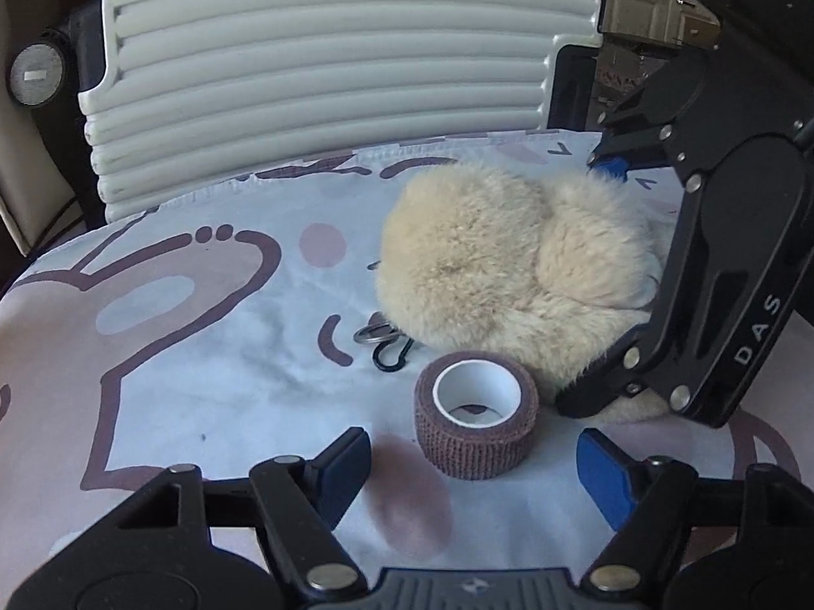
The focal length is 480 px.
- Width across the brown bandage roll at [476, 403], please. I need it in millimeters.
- 39 mm.
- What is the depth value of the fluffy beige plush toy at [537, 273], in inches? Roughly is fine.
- 7 in.
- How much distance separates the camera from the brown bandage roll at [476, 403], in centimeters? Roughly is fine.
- 17 cm.
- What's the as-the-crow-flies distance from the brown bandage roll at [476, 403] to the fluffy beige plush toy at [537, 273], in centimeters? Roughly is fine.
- 5 cm.
